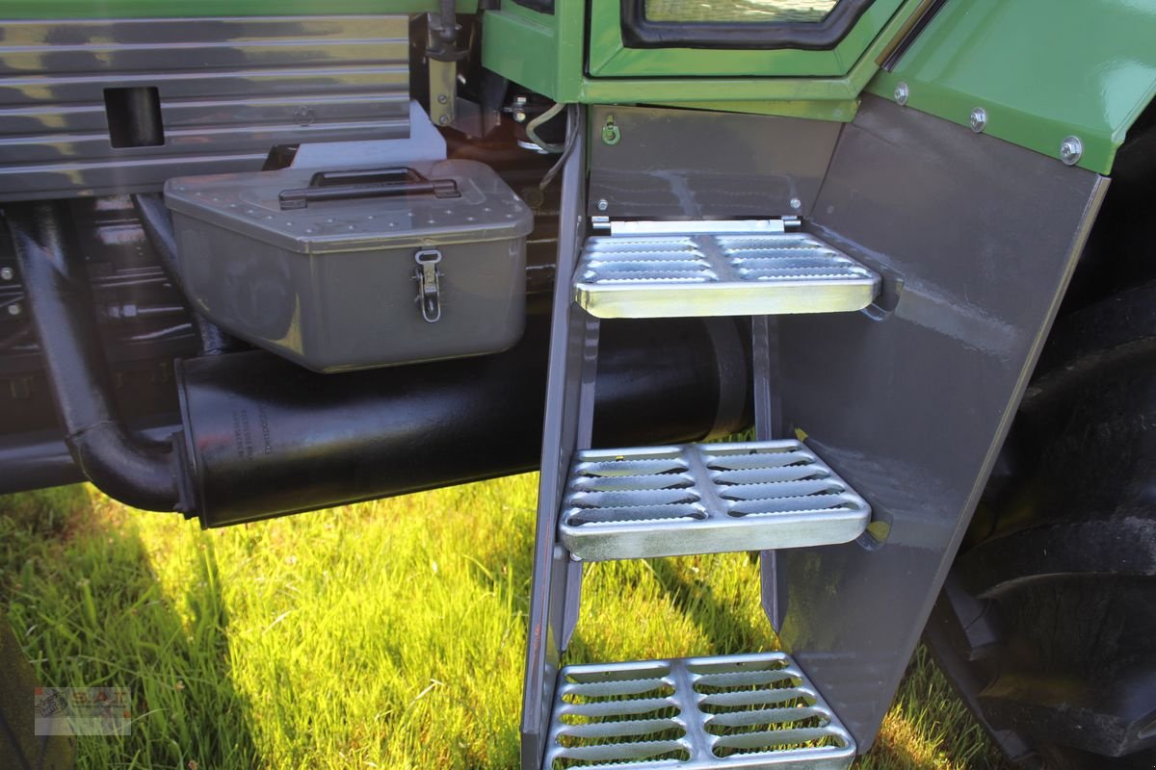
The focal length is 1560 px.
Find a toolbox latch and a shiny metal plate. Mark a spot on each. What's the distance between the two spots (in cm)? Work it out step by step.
Toolbox latch: pixel (429, 283), depth ~ 176.3 cm
Shiny metal plate: pixel (705, 500), depth ~ 177.7 cm
Difference across the image ~ 39.9 cm
Depth difference = 177.7 - 176.3 = 1.4 cm
Total distance = sqrt(difference across the image**2 + depth difference**2) = sqrt(39.9**2 + 1.4**2) = 39.9 cm
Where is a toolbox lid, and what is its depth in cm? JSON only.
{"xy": [358, 206], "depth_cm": 180.8}
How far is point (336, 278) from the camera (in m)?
1.738
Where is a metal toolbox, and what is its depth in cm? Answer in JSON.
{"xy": [354, 261], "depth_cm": 173.9}
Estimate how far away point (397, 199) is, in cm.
183.2
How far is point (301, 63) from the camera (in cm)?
187.3
